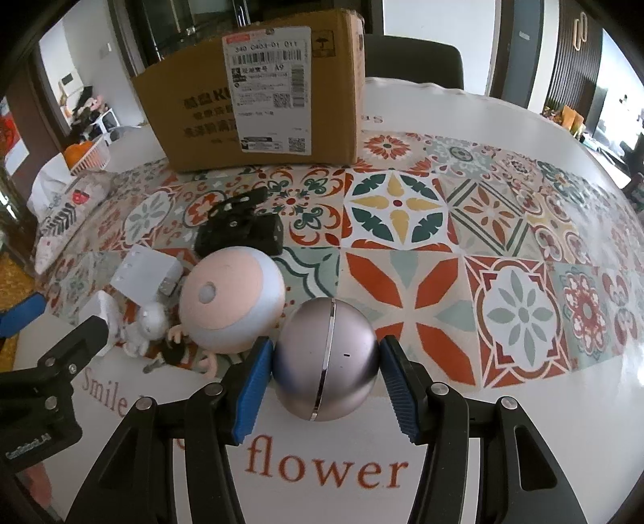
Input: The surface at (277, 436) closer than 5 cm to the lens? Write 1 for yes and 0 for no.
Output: 0
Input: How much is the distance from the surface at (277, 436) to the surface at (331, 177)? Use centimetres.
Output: 21.4 cm
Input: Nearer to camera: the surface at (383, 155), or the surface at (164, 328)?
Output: the surface at (164, 328)
